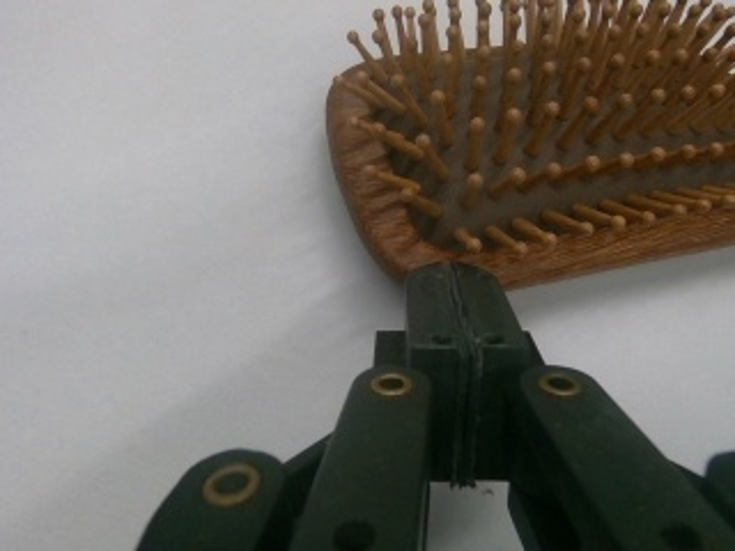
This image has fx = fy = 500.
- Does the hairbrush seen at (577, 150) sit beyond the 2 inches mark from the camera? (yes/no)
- yes
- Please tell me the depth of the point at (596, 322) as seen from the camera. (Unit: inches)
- Depth: 4.8 inches.
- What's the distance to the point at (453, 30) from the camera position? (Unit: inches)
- The depth is 4.7 inches.
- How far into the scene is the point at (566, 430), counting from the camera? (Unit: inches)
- It's 2.3 inches away.
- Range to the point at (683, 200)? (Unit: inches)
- Roughly 4.3 inches from the viewpoint.
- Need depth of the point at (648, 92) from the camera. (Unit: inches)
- That's 4.5 inches.
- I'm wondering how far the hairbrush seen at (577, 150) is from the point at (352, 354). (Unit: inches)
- roughly 2.8 inches
